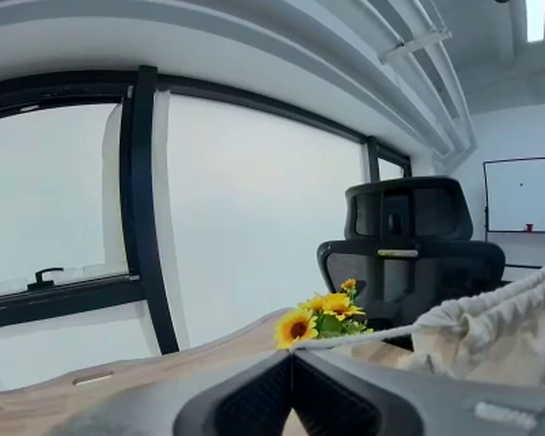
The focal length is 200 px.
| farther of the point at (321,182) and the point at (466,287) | The point at (321,182). |
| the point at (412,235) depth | 0.4 m. |
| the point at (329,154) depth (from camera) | 1.4 m. |
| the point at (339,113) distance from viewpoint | 1.3 m. |
